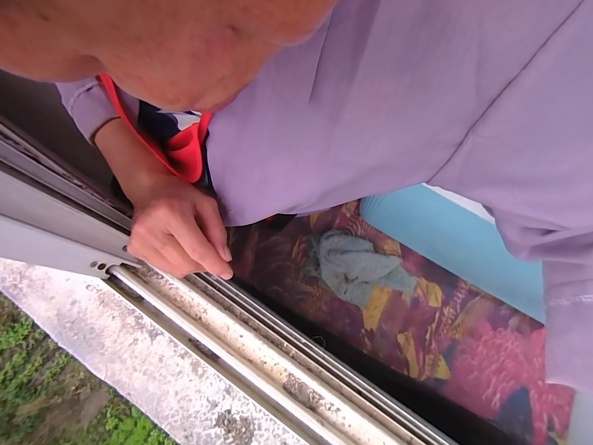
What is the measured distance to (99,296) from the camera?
0.34 meters

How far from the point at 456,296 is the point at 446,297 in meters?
0.02

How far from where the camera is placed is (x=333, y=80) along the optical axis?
179mm

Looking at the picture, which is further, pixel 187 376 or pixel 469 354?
pixel 469 354

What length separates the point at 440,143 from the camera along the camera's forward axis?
0.19 meters

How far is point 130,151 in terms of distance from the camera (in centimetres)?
30.1

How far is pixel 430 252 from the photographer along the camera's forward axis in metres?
0.61

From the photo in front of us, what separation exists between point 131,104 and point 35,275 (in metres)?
0.25

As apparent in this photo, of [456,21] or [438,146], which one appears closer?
[456,21]

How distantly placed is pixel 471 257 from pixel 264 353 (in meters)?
0.47

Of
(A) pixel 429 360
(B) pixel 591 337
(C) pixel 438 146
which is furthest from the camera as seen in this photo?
(A) pixel 429 360

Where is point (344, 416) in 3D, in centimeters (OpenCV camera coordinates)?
(5.1, 20.5, 30.7)

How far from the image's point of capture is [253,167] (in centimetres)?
25.0

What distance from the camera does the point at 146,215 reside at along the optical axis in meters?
0.24

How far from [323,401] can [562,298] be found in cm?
24.1

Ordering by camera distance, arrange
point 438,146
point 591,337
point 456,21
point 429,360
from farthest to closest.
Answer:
point 429,360, point 591,337, point 438,146, point 456,21

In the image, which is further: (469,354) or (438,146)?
(469,354)

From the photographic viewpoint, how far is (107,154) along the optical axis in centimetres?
31.8

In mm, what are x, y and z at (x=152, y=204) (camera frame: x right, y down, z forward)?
(-122, -15, 246)

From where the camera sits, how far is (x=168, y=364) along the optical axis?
32.3 cm

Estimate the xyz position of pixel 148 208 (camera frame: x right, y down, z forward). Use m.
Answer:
(-0.124, -0.012, 0.244)

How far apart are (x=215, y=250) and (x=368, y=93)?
177mm

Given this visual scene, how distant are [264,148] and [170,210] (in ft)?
0.31
